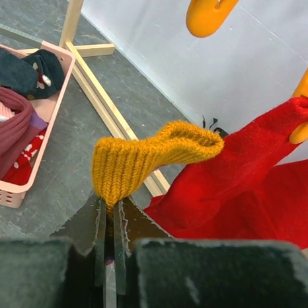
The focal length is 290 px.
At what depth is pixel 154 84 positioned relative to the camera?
2.302 feet

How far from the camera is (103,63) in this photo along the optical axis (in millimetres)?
659

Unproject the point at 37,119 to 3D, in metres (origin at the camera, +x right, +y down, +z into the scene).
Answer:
(-0.188, -0.056, 0.439)

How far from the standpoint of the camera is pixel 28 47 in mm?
490

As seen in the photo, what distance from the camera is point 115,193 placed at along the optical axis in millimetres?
110

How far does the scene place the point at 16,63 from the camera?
1.522 feet

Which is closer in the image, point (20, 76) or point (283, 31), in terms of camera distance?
point (20, 76)

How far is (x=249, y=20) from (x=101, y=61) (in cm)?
31.6

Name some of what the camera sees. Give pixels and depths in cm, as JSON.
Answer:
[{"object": "sock", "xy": [127, 164], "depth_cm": 10.6}]

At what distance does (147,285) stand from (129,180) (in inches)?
3.13

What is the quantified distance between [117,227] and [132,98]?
572mm

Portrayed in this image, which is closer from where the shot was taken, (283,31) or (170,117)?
(283,31)

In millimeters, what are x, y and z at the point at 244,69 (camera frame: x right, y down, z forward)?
(177, -167, 596)

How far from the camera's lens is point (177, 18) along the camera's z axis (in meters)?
0.626

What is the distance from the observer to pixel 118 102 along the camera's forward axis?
60.8cm

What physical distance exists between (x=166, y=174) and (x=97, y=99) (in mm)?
200

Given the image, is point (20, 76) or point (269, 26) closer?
point (20, 76)

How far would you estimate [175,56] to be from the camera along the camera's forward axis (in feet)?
2.180
